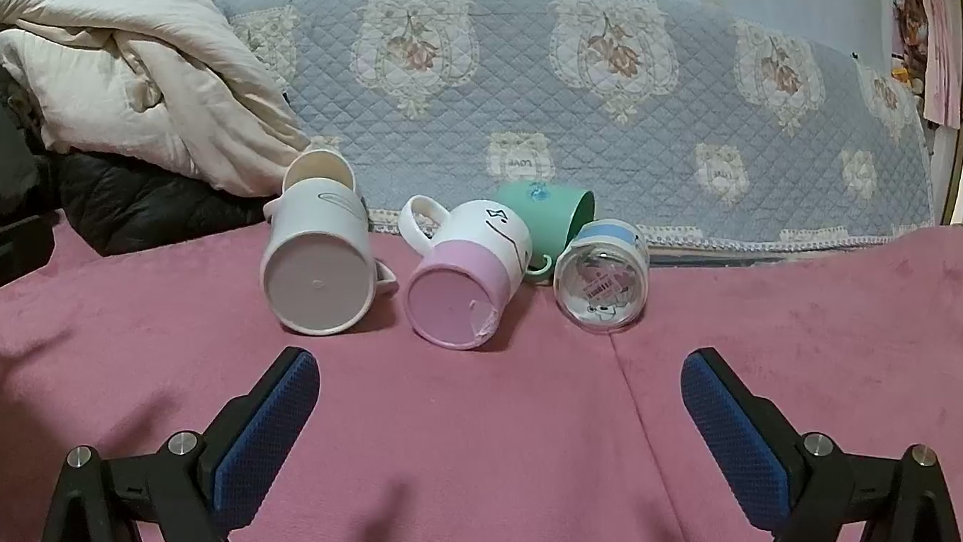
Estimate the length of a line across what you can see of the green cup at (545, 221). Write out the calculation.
Physical size ≈ 9.6 cm
Edge pixels: (545, 183), (545, 279)
Apparent size = 279 - 183 = 96 px
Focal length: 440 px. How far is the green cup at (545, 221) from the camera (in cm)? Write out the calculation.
Depth = focal length * physical size / apparent size = 440 * 9.6 / 96 = 44.0 cm
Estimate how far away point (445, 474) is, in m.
0.18
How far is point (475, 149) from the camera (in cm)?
58.7
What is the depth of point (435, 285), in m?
0.27
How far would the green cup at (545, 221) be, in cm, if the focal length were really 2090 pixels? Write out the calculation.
Depth = focal length * physical size / apparent size = 2090 * 9.6 / 96 = 209.0 cm
